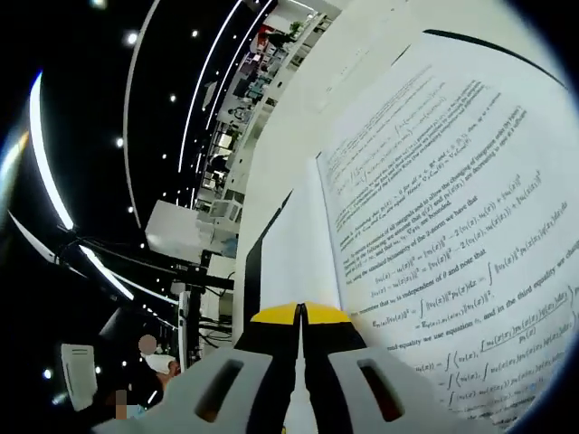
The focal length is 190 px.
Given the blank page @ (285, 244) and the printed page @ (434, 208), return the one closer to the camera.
printed page
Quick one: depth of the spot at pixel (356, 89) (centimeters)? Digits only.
18.5
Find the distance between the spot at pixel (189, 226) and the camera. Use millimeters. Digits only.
3900
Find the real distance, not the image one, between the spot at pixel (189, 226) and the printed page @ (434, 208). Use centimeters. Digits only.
459.8
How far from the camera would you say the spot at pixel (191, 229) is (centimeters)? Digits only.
389.0
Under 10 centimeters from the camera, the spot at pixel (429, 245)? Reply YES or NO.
YES
